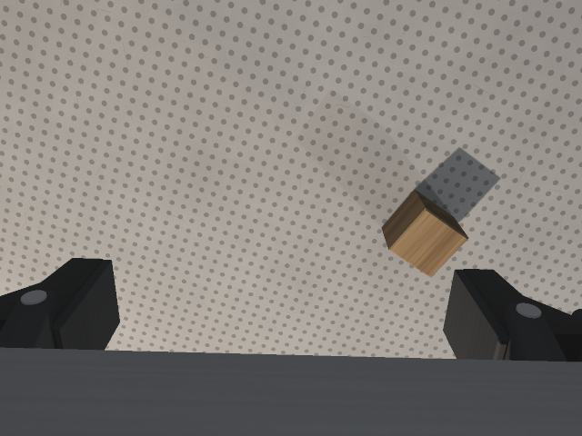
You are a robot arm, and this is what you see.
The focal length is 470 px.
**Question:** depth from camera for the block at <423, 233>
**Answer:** 283 millimeters

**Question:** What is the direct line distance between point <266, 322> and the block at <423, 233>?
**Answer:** 141 millimeters

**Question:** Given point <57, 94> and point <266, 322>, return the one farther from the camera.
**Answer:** Point <266, 322>

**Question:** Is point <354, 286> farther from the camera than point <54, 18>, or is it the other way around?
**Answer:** Point <354, 286>

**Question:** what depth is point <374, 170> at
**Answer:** 304 millimeters

